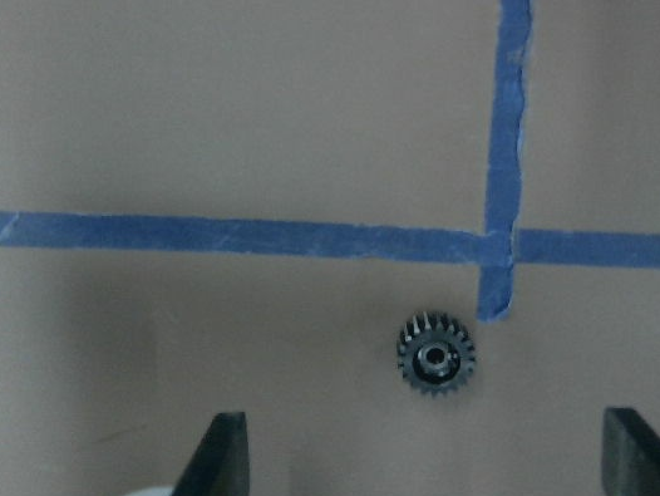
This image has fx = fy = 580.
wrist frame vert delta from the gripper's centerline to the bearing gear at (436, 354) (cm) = up: 1.6
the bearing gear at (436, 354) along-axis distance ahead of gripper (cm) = 0.9
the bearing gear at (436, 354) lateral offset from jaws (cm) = right: 0.5
